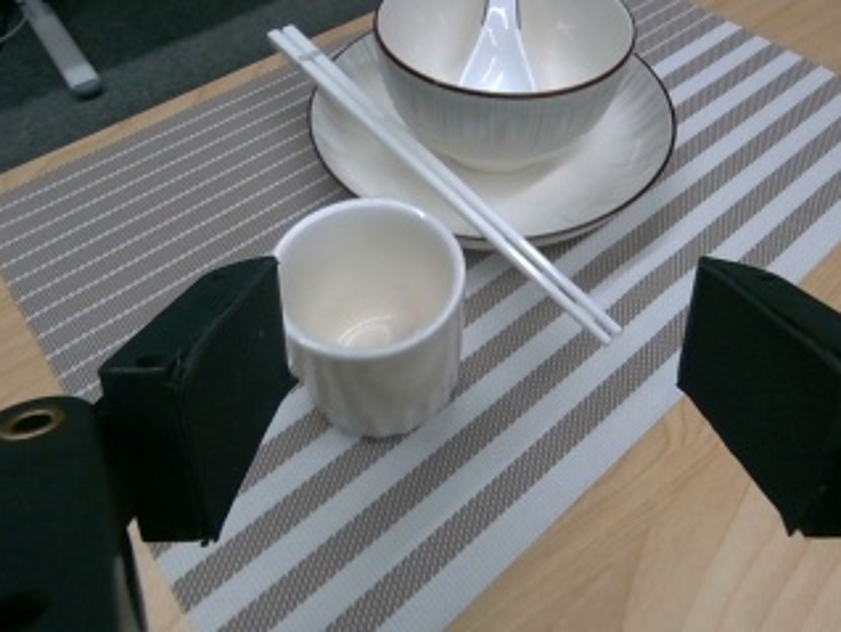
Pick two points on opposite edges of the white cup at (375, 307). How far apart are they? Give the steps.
Physical span ≈ 8.7 cm
Opposite edges: (363, 199), (390, 435)
Span in the image = √((390 − 363)² + (435 − 199)²) = 238 px
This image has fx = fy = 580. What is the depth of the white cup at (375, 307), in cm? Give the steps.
Depth = focal length × physical span / span in the image = 580 × 8.7 / 238 = 21.2 cm
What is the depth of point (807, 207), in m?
0.294
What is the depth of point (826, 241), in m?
0.282
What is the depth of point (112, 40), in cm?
151.1
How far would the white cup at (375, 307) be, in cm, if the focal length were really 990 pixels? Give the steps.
Depth = focal length × physical span / span in the image = 990 × 8.7 / 238 = 36.2 cm
